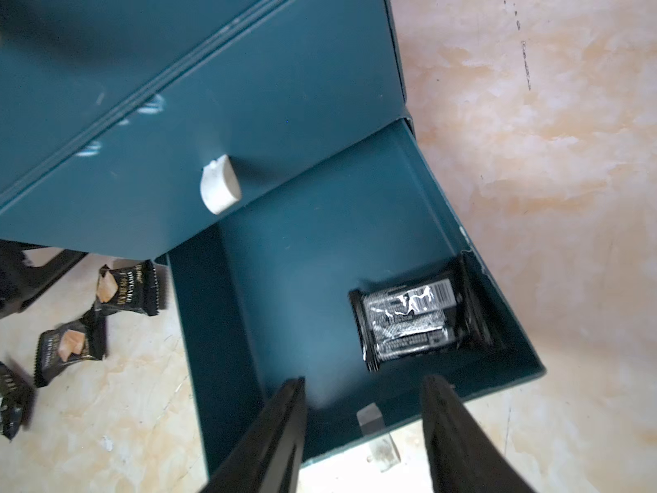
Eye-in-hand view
For the face-up black packet at (73,343) and the black cookie packet at (429,315) to be equally far from the camera by moving only the black cookie packet at (429,315), should the black cookie packet at (429,315) go away from the camera or toward the camera?
Options: away from the camera | toward the camera
away from the camera
With only the camera's flash as light, would the face-up black packet at (73,343) receive less flash light than the black cookie packet at (429,315)?
Options: yes | no
yes
After a horizontal mirror of the image, is the black cookie packet at (429,315) found to the right or left of the face-up black packet at (73,343)?
Options: right | left
left
Turn the photo upside down with a half-turn. Is the black cookie packet at (429,315) then to the right or left of the face-up black packet at (73,343)?
Options: right | left
left
